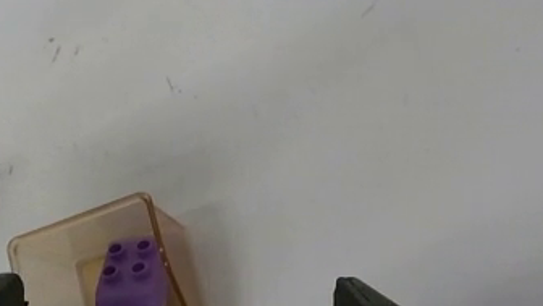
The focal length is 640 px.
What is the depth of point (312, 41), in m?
0.366
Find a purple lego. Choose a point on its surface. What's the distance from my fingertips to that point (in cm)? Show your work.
Where the fingertips would meet: at (175, 292), depth ≈ 14.9 cm
Purple lego: at (133, 280), depth ≈ 32.4 cm
Ahead = object depth − fingertip depth = 32.4 − 14.9 = 17.5 cm
Right of the fingertips ≈ -2.8 cm
Down from the fingertips ≈ 1.7 cm
Distance = √(ahead² + right² + down²) = √(17.5² + (-2.8)² + 1.7²) = 17.8 cm
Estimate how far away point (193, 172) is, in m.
0.369
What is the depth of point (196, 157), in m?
0.371
